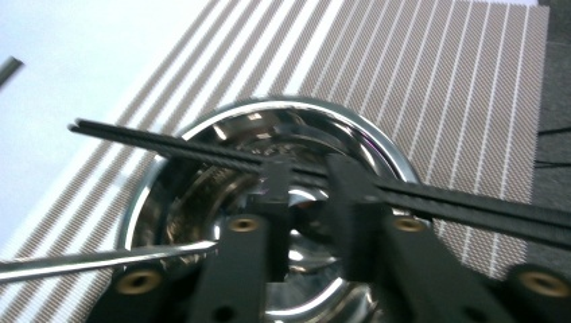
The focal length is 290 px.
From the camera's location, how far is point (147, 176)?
0.482ft

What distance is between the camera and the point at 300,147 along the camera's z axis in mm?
163

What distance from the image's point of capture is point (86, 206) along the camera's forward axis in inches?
8.19

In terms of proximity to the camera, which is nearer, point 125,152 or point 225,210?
point 225,210

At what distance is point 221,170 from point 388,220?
0.113 meters

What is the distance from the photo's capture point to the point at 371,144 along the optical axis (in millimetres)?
136

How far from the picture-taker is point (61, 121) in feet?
0.835

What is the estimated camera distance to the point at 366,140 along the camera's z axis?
13.7cm

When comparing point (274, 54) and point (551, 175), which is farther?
point (551, 175)

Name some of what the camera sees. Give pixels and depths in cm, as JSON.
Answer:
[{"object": "shiny steel bowl", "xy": [383, 141], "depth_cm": 13.3}, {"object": "thin steel handle", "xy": [101, 260], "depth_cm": 12.4}, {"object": "striped placemat", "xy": [419, 61], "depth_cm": 21.6}]

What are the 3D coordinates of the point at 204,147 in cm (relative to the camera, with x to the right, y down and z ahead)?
(-4.0, -0.7, 14.3)

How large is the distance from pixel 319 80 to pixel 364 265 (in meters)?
0.175

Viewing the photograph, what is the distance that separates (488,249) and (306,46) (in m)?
0.191

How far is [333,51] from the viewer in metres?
0.236

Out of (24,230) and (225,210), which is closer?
(225,210)

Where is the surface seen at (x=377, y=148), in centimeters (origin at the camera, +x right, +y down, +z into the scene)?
(4.2, -0.6, 13.4)

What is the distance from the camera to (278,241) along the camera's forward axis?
7.4cm

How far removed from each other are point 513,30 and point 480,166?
0.119 meters
